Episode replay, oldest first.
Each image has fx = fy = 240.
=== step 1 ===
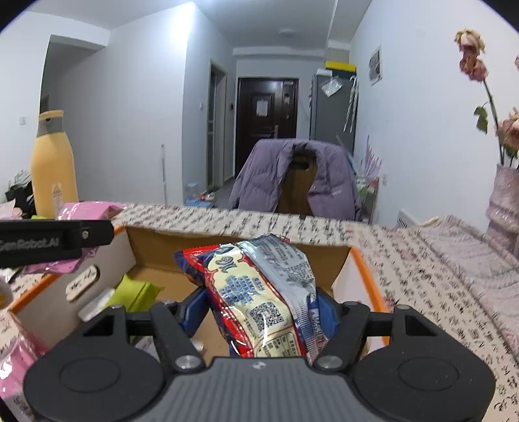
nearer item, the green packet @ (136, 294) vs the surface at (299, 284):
surface at (299, 284)
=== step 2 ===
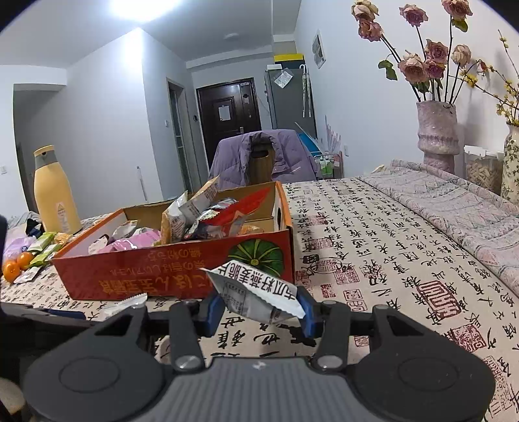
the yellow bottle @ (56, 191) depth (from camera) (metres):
0.54
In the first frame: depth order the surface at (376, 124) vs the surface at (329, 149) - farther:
surface at (376, 124)
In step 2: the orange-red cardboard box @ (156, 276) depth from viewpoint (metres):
0.24
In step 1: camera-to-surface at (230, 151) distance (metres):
4.48
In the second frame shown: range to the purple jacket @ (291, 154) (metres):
1.20
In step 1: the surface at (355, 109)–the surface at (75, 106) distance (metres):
3.89
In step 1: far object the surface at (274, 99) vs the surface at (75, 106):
surface at (274, 99)
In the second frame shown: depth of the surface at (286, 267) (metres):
0.23
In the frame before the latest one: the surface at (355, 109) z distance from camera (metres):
2.49
